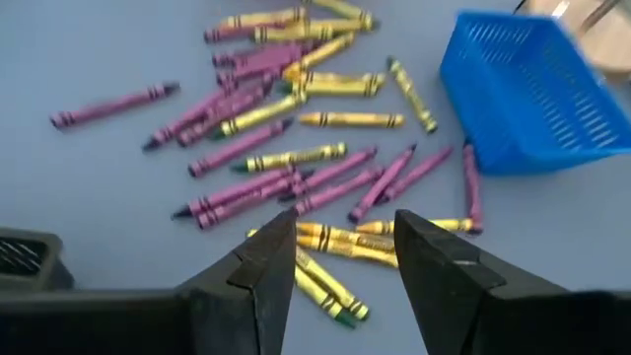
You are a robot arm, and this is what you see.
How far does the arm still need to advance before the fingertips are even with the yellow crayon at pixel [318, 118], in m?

0.172 m

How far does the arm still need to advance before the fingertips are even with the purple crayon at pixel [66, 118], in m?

0.133 m

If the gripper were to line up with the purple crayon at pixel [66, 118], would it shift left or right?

left

